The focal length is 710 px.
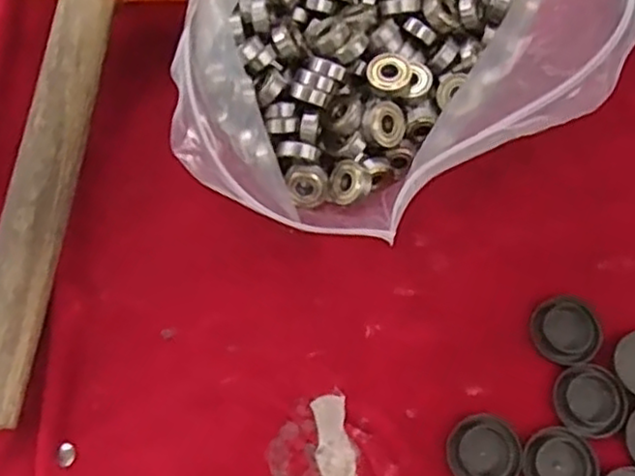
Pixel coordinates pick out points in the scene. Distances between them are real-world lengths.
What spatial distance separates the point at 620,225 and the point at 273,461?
0.210 m

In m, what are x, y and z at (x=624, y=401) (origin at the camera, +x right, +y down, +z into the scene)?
(0.142, 0.076, 0.326)

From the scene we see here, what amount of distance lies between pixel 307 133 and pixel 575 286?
15.3 cm

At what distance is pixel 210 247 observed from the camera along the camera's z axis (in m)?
0.358

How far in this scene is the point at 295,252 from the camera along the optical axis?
1.163 feet

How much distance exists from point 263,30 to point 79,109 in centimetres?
9.8

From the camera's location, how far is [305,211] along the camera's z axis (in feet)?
1.105

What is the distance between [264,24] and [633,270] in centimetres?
22.0

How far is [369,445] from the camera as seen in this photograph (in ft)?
1.058

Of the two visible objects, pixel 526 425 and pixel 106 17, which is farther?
pixel 106 17

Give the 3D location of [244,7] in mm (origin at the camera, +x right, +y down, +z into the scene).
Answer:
(-34, -109, 338)

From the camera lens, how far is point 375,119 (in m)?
0.330

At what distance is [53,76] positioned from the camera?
34.9cm

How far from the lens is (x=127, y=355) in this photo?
1.100 feet

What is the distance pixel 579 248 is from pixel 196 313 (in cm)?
19.5

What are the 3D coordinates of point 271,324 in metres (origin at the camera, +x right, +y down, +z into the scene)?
(-0.022, 0.042, 0.343)

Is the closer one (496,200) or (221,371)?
(221,371)

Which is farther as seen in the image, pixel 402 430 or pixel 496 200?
pixel 496 200

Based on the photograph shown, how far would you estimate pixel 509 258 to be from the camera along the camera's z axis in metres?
0.358

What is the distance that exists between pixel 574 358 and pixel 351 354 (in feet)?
0.344

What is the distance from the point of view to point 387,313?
344mm
